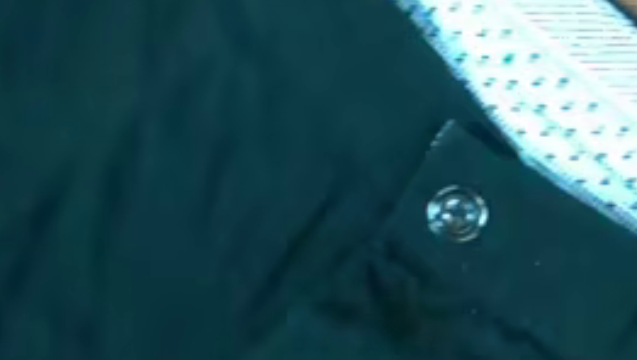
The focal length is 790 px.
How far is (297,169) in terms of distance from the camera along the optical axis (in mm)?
234

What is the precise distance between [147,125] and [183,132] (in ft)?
0.041

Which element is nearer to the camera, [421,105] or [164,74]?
[421,105]

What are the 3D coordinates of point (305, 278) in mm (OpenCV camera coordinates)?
(-3, 29, 236)

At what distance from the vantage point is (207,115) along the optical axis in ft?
0.798

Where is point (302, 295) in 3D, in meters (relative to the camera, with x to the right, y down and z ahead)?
(-0.004, 0.034, 0.237)

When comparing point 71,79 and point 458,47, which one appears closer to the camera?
point 458,47

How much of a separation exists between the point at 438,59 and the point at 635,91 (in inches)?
2.12

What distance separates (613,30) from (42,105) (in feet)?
0.581

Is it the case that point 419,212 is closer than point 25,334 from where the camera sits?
Yes

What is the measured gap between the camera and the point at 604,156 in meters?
0.201

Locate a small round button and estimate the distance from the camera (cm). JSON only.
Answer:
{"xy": [455, 210], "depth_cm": 21.6}

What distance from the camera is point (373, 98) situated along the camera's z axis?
223 millimetres

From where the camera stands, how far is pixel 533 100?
0.207 metres

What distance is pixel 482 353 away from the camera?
0.714ft

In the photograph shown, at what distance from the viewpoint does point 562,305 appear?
0.678 ft

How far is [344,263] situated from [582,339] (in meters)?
0.071

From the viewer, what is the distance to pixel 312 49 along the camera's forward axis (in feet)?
0.752
